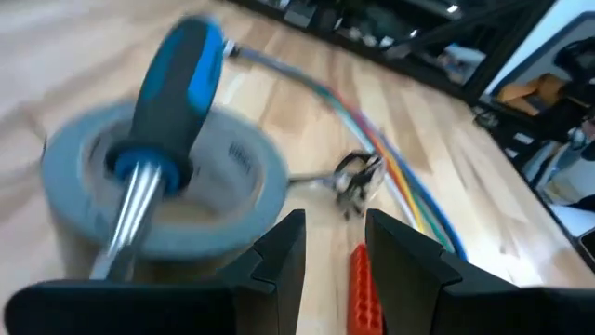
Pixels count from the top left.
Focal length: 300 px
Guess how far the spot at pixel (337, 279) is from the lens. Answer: 0.212 meters
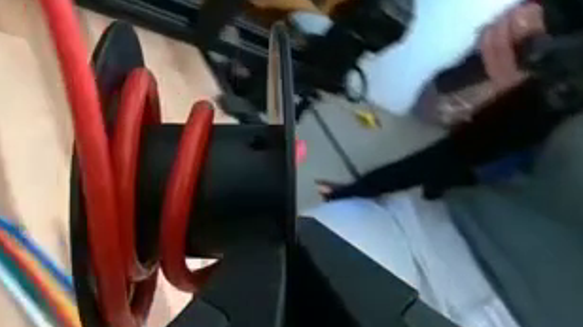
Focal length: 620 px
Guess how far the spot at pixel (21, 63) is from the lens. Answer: 0.465 meters
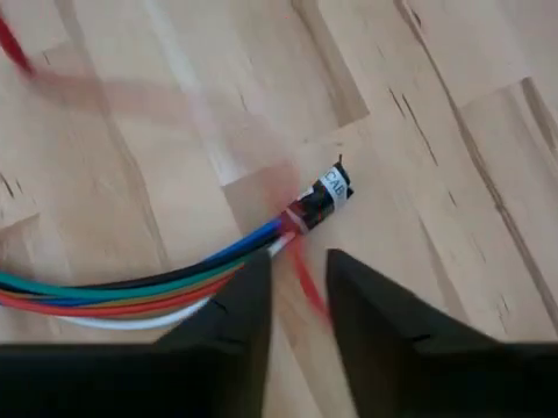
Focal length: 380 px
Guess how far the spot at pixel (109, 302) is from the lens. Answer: 0.173 meters
